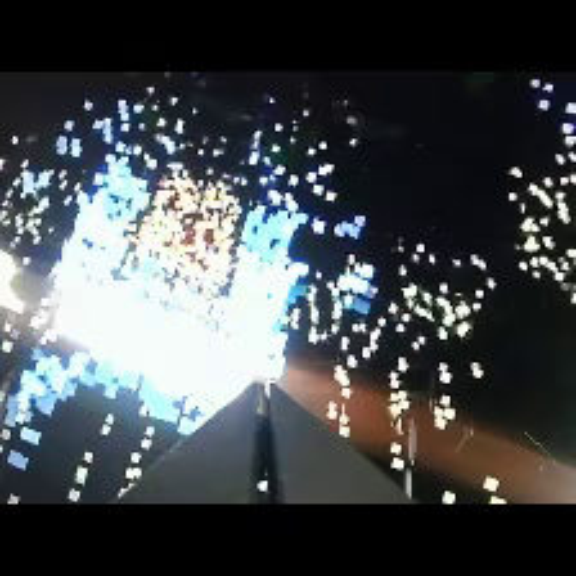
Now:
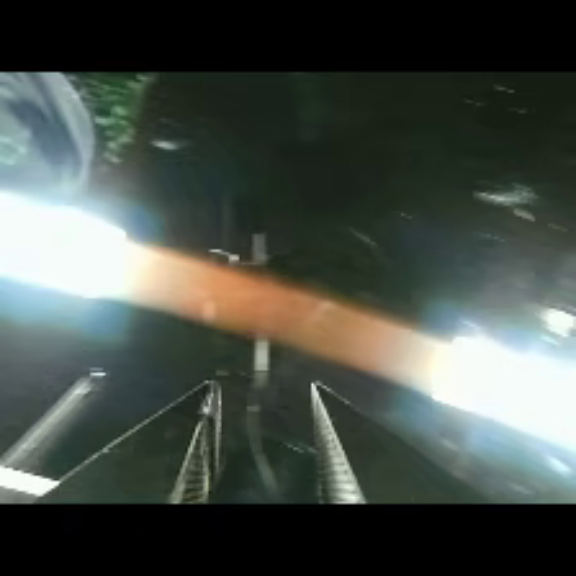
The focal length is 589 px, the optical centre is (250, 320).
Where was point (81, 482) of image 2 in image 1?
on the gripper
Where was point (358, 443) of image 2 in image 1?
on the gripper
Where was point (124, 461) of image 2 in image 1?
on the gripper
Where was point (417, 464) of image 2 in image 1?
on the gripper
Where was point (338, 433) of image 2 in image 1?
on the gripper
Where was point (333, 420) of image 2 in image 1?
on the gripper
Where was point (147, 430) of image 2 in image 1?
on the gripper
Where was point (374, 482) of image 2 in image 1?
on the gripper
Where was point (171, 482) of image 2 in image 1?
on the gripper
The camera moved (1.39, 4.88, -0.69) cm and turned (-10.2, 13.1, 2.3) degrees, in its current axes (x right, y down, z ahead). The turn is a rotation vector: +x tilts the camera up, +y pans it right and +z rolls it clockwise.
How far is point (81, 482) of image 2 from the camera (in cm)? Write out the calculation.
Match in image 1: it moves with the camera, so can't triangulate
Estimated depth ≈ 12.7 cm
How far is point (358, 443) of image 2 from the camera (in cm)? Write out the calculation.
Match in image 1: it moves with the camera, so can't triangulate
Estimated depth ≈ 15.1 cm
